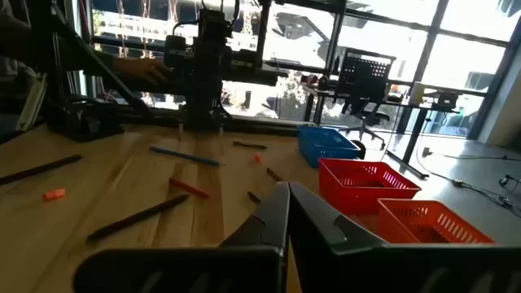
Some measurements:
(1) In the wrist image, what vertical offset does the orange bin at (415, 220) have from the end effector's pointing axis? Answer in centimeters.
Solution: down 19.4
(2) For alignment with the orange bin at (415, 220), would you move the gripper left or right?
Solution: right
(3) How far is the orange bin at (415, 220) beyond where the jaws currently end, along the gripper axis? Answer in centimeters. Digits only.
Solution: 24.2
